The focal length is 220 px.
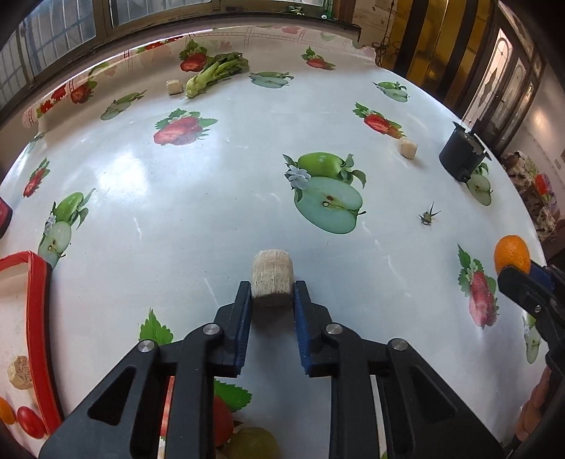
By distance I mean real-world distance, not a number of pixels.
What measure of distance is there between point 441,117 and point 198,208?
433mm

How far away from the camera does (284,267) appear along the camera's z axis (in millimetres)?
115

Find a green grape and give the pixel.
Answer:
(253, 443)

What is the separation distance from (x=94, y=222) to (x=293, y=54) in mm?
492

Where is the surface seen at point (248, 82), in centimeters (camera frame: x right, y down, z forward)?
(-3.7, -24.1, 29.0)

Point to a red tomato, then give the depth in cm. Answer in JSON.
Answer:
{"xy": [222, 416], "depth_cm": 7.6}

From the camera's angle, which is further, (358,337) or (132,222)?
(132,222)

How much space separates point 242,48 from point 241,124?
29.0cm

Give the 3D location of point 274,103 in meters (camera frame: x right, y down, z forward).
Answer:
(0.004, -0.169, 0.252)

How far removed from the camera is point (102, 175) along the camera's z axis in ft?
0.576

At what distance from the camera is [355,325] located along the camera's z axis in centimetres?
12.2

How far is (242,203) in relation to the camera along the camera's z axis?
0.164 metres

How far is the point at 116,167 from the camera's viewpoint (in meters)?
0.181

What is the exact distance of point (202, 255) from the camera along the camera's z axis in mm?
140

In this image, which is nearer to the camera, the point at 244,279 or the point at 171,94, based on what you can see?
the point at 244,279

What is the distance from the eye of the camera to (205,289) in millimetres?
129

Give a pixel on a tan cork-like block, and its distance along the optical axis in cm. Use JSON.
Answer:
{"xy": [272, 277], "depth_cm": 11.0}

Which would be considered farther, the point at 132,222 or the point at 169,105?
the point at 169,105

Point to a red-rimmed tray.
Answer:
(36,317)

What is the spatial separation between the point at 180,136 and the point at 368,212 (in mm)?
204

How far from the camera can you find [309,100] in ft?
0.870
